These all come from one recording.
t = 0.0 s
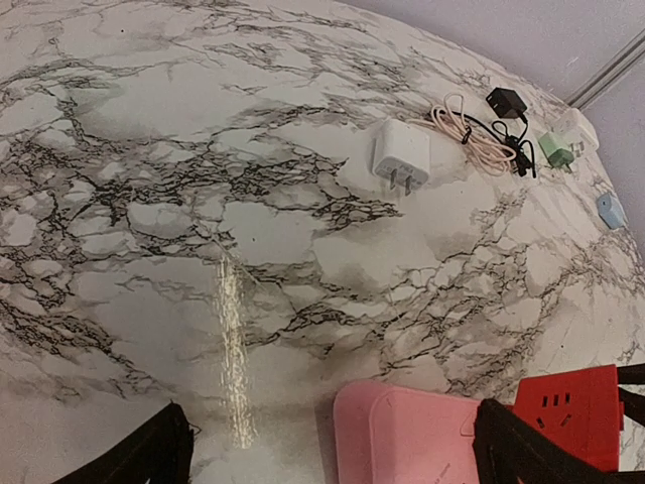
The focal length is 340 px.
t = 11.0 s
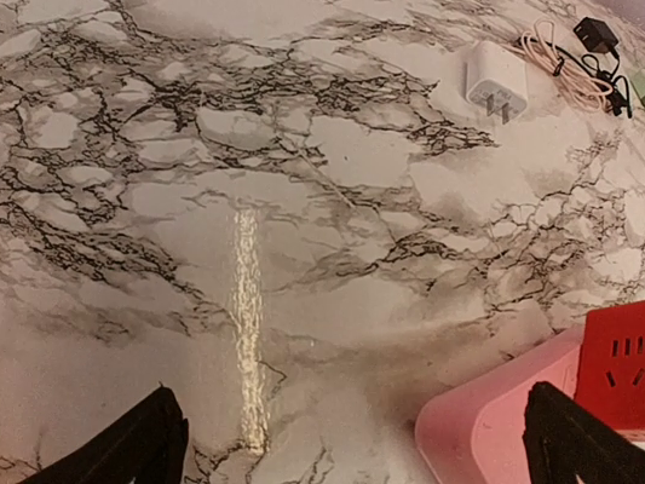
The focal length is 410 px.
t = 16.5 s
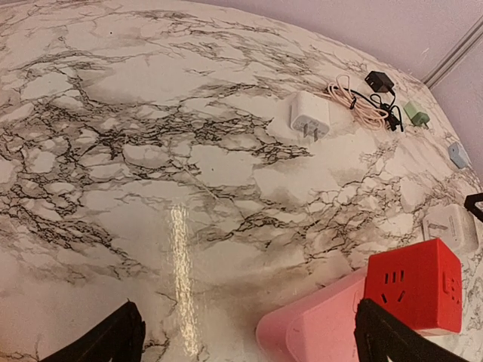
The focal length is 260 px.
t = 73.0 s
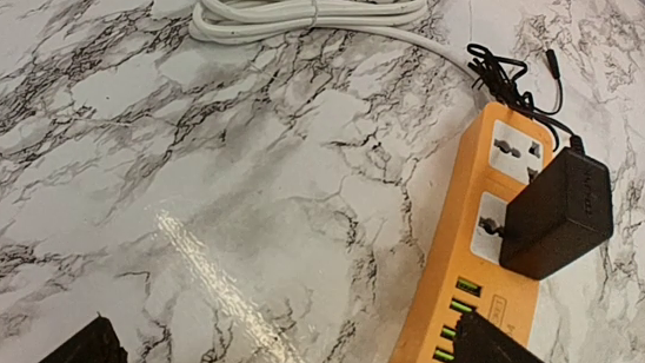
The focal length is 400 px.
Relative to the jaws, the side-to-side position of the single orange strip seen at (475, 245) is 8.3 centimetres right.
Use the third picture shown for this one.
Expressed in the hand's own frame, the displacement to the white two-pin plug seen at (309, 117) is 6.4 centimetres right, 4.7 centimetres up and 19.6 centimetres forward.
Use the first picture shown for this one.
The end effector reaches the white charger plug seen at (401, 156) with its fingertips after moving 5.0 centimetres right, 5.0 centimetres up and 17.7 centimetres forward.
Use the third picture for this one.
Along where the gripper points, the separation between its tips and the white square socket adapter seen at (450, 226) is 13.9 centimetres.
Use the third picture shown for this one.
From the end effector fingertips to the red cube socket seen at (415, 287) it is 11.0 centimetres.
